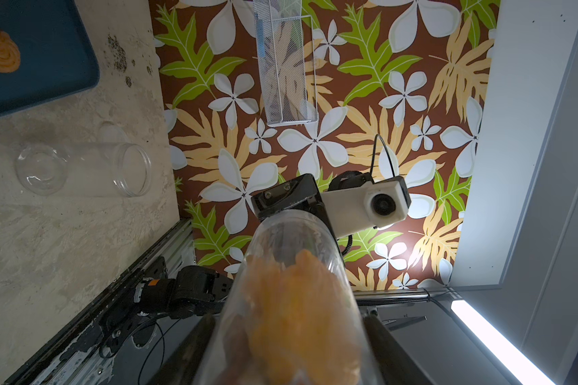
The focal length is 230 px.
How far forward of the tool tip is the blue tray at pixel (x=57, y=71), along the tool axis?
28.1 cm
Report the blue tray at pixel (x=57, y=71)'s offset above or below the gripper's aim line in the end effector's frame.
9.6 cm up
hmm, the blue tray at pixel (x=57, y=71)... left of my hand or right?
left
